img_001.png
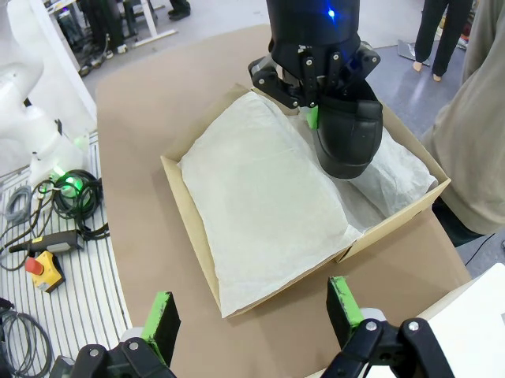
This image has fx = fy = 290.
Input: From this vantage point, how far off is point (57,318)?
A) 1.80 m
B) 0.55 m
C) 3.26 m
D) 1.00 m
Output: B
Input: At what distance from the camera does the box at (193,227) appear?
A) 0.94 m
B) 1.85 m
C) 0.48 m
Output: C
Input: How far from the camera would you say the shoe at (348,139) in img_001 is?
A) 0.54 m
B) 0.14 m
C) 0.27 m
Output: C
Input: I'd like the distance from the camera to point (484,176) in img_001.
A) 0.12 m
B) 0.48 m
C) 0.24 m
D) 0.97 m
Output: B
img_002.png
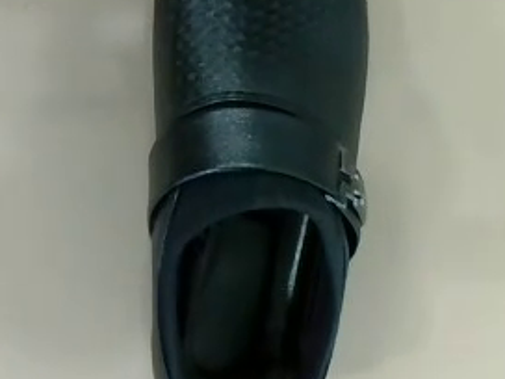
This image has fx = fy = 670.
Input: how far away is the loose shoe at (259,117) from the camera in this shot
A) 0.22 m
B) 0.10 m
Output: A
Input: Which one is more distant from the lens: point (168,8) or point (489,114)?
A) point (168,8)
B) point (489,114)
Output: B
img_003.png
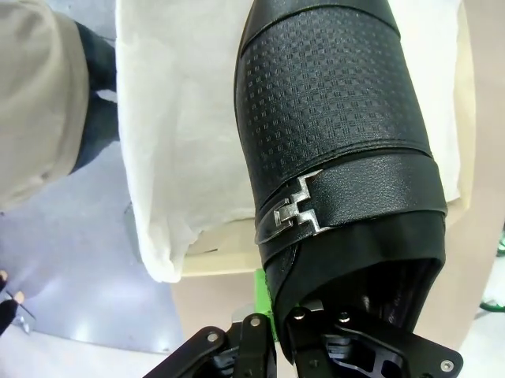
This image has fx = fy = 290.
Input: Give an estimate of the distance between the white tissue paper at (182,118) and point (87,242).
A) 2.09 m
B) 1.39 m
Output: B
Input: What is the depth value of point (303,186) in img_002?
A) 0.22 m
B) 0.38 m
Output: A
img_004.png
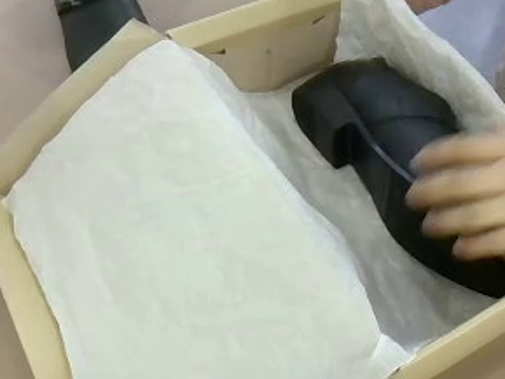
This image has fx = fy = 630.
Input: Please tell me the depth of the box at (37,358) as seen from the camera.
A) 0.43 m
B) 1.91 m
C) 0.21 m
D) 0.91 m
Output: A
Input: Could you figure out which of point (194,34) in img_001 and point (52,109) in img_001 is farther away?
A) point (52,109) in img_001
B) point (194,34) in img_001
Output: B
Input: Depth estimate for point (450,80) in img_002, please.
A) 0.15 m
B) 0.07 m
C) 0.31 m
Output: C
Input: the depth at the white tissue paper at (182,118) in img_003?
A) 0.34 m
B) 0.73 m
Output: A
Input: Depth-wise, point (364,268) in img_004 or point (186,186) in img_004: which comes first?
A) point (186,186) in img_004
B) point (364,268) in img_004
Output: A
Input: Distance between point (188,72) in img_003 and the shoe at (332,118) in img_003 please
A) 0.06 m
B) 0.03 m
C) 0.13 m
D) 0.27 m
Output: D
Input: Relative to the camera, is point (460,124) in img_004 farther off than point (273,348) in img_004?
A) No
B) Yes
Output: B
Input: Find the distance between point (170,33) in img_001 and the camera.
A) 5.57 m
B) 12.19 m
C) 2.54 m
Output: C
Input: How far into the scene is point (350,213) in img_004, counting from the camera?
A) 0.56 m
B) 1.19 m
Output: A
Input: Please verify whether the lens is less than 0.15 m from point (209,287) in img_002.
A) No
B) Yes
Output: A
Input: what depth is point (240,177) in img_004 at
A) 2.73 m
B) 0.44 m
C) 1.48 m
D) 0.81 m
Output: B
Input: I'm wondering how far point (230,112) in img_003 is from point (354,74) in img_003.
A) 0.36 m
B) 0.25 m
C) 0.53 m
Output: B
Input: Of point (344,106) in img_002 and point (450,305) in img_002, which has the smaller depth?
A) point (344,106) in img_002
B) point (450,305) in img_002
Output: A
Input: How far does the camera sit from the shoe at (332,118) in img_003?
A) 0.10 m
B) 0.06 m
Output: A
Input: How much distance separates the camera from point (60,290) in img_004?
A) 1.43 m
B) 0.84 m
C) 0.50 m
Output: C
